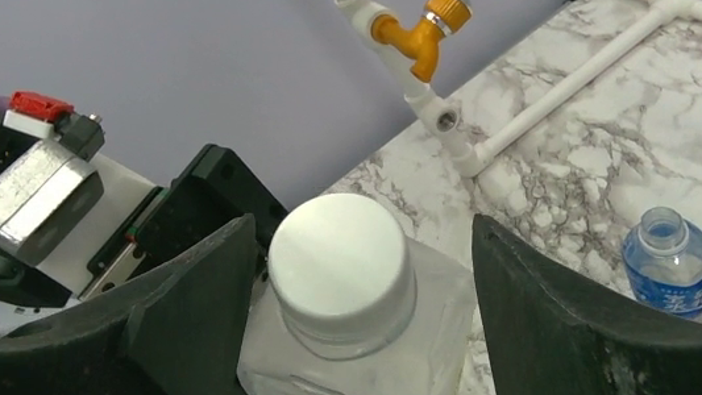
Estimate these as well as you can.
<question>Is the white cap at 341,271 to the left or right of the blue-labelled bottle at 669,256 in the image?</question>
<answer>Left.</answer>
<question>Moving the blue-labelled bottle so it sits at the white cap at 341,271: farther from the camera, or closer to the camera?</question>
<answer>Closer.</answer>
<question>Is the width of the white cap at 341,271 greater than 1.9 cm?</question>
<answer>Yes.</answer>
